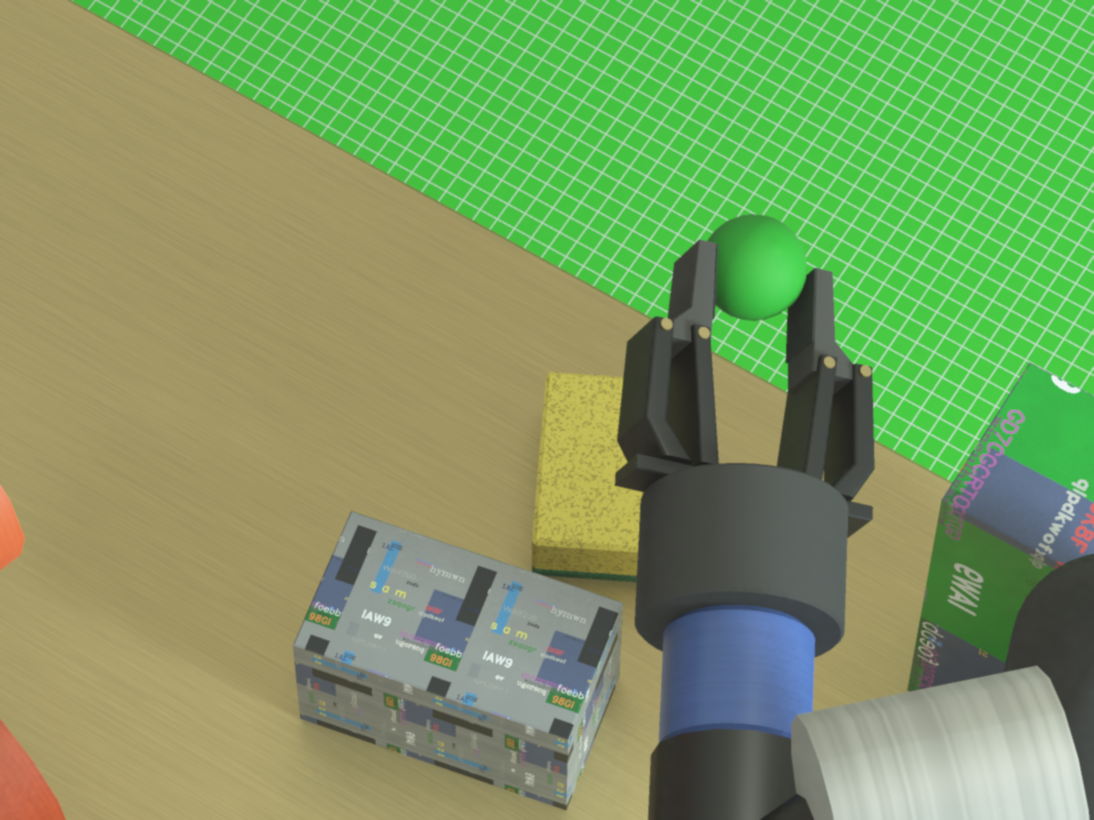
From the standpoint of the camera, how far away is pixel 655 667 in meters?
2.09

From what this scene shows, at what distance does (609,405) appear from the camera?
2.11 metres

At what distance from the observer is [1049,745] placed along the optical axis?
1.56 m

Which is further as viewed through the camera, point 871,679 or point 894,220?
point 894,220

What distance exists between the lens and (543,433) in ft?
6.92

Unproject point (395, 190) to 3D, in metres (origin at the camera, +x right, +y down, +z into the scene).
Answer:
(-0.070, -0.102, 2.202)

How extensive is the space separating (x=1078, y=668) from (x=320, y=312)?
49.8 cm

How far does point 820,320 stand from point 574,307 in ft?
1.39

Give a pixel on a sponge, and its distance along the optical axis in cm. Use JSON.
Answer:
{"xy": [582, 484], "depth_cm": 209.6}

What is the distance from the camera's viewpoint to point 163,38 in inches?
116.70

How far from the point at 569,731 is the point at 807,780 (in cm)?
40.4

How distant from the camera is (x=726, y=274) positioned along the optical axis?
1.75 m

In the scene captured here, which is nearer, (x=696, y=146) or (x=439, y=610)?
(x=439, y=610)

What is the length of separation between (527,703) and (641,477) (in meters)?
0.30

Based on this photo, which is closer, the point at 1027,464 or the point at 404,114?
the point at 1027,464

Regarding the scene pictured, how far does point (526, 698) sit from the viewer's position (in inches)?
78.68

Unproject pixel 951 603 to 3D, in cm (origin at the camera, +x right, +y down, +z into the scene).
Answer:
(17.0, 8.1, 199.1)

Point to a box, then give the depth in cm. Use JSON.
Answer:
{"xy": [458, 660], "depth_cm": 200.6}

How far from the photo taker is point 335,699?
204.5cm
